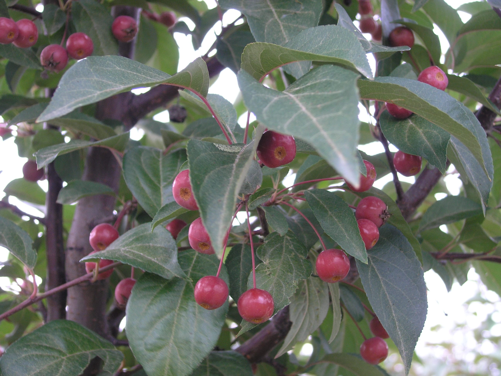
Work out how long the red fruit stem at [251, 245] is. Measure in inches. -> about 1.5 inches
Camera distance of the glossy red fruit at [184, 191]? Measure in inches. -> about 9.8 inches
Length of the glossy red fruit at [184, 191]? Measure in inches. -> about 0.6 inches
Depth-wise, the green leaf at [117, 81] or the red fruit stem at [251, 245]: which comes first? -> the green leaf
